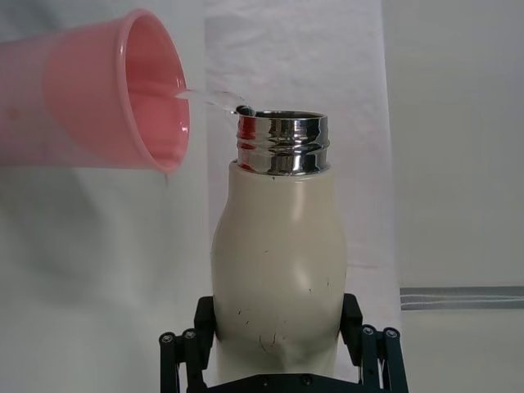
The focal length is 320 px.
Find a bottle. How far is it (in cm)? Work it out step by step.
Position in the image: (279, 265)
Endpoints: (212, 245), (345, 245)
Size in pixels = 345 - 212 = 133 px
Physical size ≈ 6.1 cm
Distance = focal length · physical size / size in pixels = 320 · 6.1 / 133 = 14.7 cm
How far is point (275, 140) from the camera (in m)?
0.125
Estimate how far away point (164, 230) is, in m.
0.342
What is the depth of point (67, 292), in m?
0.195
